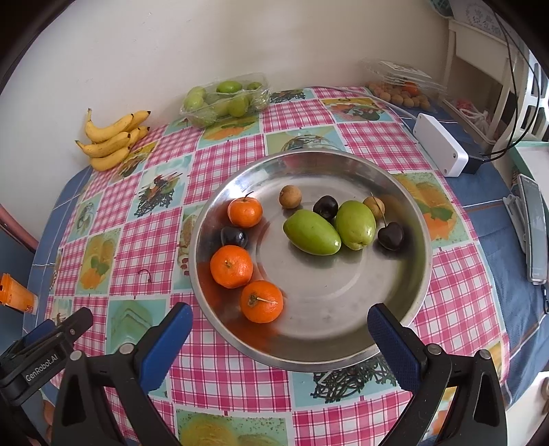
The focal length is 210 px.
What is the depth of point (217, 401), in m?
0.15
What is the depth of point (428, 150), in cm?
25.4
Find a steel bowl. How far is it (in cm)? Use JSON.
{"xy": [319, 332], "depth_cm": 17.4}
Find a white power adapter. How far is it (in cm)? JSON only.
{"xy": [445, 151], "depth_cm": 21.7}
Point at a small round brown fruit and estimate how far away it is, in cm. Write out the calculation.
Location: (290, 194)
Opposite edges: (279, 196), (301, 196)
Apparent span = 301 - 279 = 22 px
True span ≈ 2.5 cm
Depth = focal length × true span / apparent span = 210 × 2.5 / 22 = 23.9 cm
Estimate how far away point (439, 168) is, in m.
0.24
